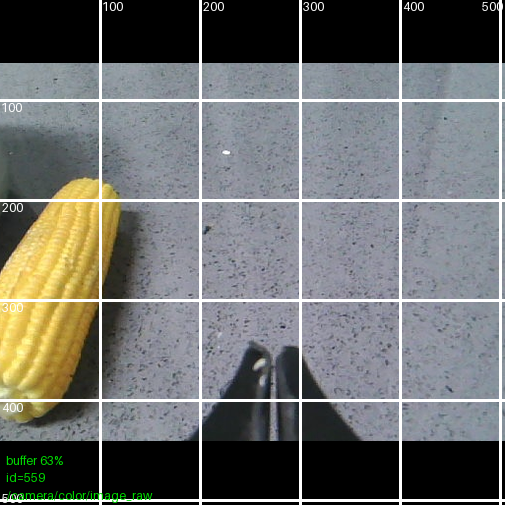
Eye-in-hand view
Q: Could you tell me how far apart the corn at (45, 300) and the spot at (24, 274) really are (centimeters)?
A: 2.0
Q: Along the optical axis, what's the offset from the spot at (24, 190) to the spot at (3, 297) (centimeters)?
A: -14.4
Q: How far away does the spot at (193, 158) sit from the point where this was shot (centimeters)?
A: 40.0
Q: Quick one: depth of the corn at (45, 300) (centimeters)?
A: 23.7
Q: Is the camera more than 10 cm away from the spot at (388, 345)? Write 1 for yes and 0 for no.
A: 1
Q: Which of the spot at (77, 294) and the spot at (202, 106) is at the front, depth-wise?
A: spot at (77, 294)
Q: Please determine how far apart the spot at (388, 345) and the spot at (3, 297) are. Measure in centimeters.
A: 19.4
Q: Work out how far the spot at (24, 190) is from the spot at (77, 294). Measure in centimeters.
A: 16.7
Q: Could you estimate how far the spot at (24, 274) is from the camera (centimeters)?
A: 24.5
